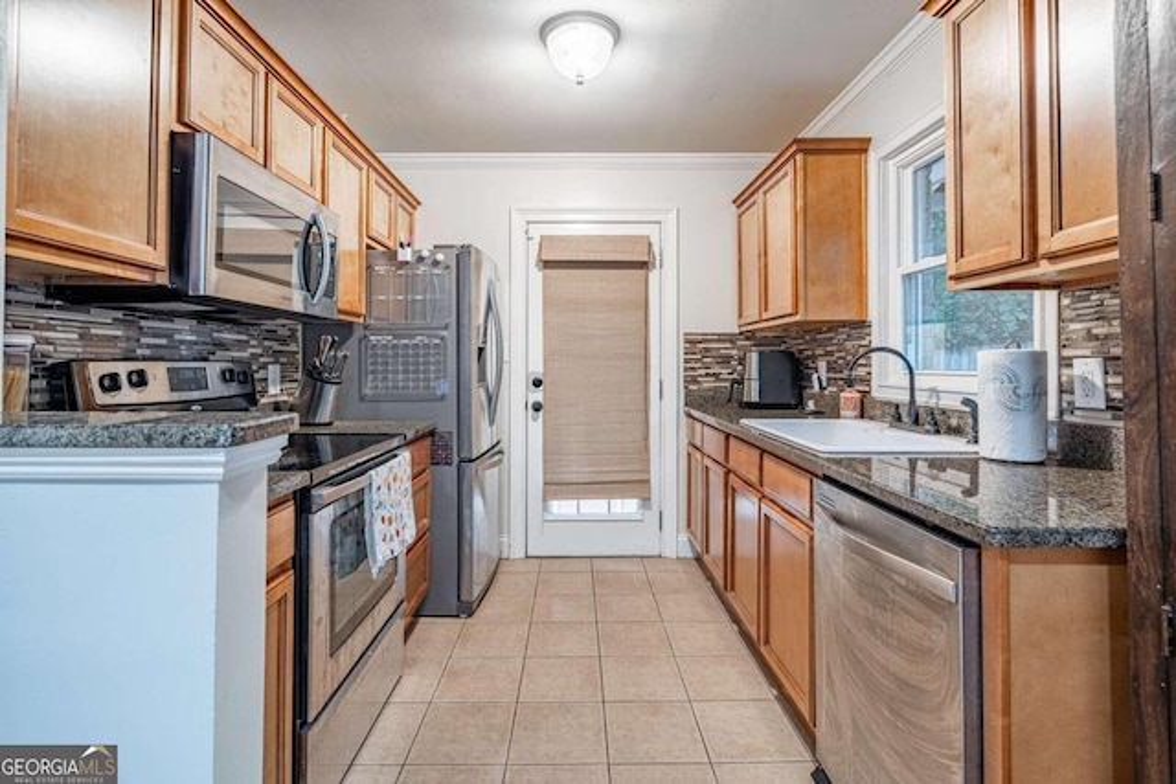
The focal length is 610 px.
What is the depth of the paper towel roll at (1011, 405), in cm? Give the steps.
Edge pixels: (1012, 348), (1011, 462)
True size ~ 27.6 cm
Apparent size = sqrt((1012 - 1011)**2 + (462 - 348)**2) = 114 px
Distance = focal length * true size / apparent size = 610 * 27.6 / 114 = 147.7 cm
